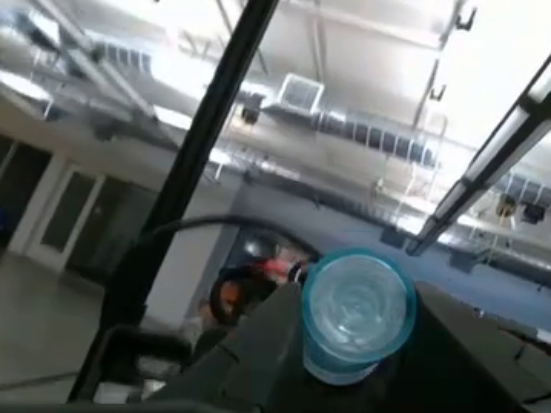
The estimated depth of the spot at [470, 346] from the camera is 0.07 m.
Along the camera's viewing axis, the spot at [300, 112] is 3.86 m out.
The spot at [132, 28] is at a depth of 4.07 m.
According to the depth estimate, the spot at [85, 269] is 5.16 m from the camera.
